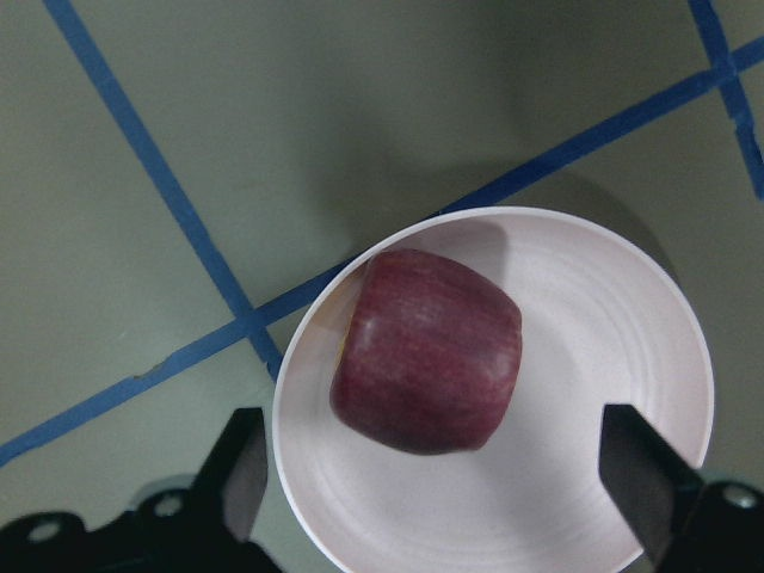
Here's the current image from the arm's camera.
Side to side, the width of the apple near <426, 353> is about 6 cm.
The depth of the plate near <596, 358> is 26 cm.
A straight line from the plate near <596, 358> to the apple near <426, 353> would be 12 cm long.
